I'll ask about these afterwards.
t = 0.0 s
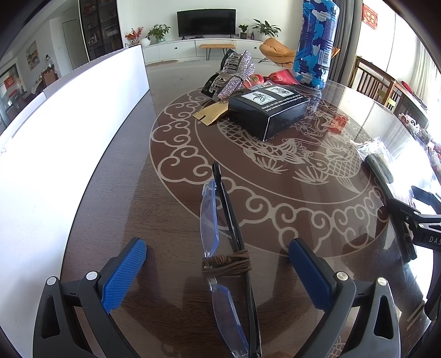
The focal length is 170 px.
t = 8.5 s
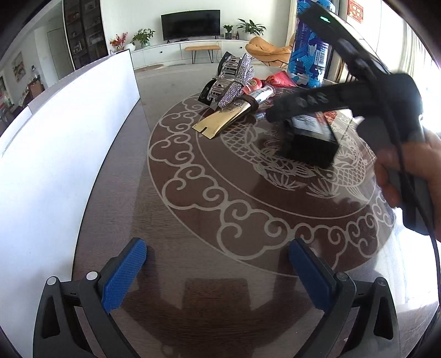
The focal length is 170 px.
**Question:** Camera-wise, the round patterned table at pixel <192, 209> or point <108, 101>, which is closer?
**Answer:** That would be the round patterned table at pixel <192, 209>.

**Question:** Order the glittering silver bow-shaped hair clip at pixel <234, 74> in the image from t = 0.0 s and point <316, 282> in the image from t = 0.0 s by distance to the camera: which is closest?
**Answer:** Going with point <316, 282> in the image from t = 0.0 s.

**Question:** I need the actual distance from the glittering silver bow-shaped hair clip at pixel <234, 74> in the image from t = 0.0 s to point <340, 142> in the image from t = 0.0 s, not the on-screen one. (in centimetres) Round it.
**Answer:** Roughly 18 centimeters.

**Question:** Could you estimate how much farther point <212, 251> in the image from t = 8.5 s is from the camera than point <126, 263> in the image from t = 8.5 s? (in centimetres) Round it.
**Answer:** About 3 centimeters further away.

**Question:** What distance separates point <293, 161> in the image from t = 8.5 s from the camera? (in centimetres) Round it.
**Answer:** That's 16 centimeters.

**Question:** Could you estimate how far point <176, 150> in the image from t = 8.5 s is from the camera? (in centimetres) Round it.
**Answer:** About 17 centimeters.

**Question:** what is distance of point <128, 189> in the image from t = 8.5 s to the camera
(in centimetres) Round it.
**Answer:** It's roughly 15 centimeters from the lens.

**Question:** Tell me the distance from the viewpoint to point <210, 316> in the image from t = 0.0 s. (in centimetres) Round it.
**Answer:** Depth: 9 centimeters.

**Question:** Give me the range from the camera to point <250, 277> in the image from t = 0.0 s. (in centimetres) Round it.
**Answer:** Point <250, 277> in the image from t = 0.0 s sits about 10 centimeters away.

